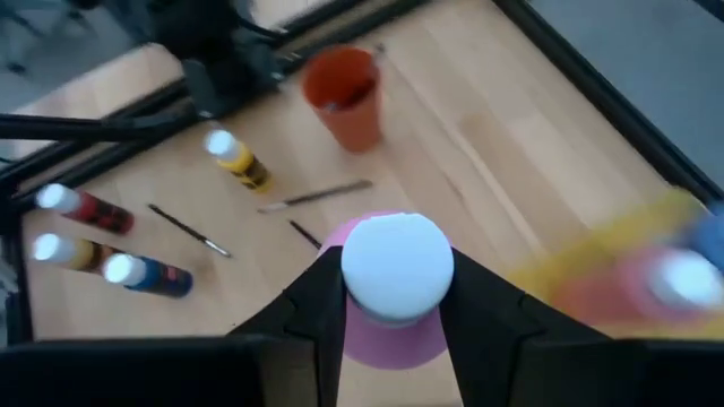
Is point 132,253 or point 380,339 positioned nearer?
point 380,339

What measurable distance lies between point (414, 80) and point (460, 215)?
19.0cm

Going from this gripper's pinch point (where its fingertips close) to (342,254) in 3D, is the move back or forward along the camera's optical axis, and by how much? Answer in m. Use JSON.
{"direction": "back", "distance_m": 0.017}

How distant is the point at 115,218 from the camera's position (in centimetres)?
44.2

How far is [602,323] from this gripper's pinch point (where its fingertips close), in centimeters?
25.3

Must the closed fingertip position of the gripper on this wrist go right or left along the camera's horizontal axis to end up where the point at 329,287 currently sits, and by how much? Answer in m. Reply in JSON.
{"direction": "left", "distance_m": 0.017}

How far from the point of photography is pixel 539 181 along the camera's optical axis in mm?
402

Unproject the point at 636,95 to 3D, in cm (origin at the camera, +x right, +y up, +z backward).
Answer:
(99.1, 37.8, -130.5)

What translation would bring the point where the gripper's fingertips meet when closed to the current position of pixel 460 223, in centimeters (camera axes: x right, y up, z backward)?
(9.9, -0.6, -29.1)

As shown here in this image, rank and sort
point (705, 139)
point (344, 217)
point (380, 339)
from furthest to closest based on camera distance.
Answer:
point (705, 139), point (344, 217), point (380, 339)

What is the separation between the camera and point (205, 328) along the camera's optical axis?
1.328 ft

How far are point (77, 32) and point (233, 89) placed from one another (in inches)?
80.24

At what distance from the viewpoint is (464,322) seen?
0.269 ft

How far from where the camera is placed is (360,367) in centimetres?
36.6

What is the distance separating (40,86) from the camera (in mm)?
1782

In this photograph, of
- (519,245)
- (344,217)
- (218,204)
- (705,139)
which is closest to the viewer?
(519,245)

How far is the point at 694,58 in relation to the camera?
1314 millimetres

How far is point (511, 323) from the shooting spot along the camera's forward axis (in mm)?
63

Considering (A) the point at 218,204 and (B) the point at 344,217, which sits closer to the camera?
(B) the point at 344,217

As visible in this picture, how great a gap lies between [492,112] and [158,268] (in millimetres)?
410

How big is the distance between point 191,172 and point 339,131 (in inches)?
8.67

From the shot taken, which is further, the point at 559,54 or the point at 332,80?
the point at 559,54

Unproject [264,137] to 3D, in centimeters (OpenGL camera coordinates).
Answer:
(-12.6, 8.3, -48.1)

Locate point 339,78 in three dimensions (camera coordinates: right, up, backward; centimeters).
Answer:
(-2.2, 13.4, -40.3)

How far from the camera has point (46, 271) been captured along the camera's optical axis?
0.46 meters

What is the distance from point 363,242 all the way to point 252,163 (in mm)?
342
